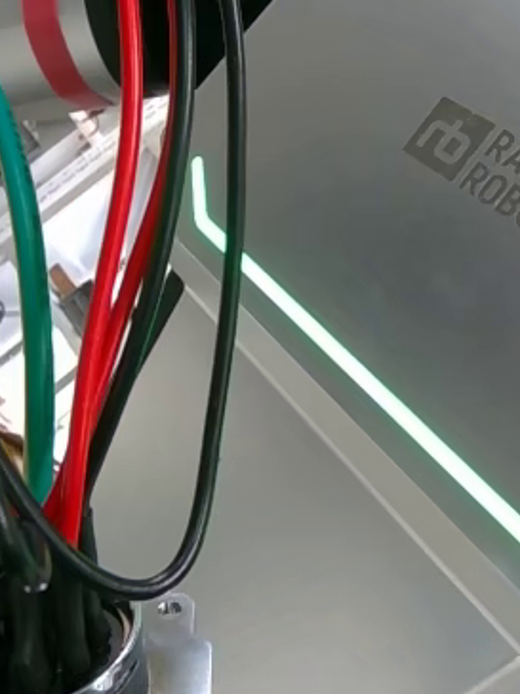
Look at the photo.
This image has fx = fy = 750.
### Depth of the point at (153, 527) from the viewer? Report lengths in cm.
approx. 21.5 cm

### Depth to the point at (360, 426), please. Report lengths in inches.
approx. 6.6 in

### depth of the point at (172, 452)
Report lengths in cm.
approx. 22.0 cm

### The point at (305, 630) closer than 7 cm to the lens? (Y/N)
N

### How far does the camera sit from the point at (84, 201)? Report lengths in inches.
approx. 130.6 in

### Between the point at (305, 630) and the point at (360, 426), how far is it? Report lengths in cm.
approx. 4.8 cm

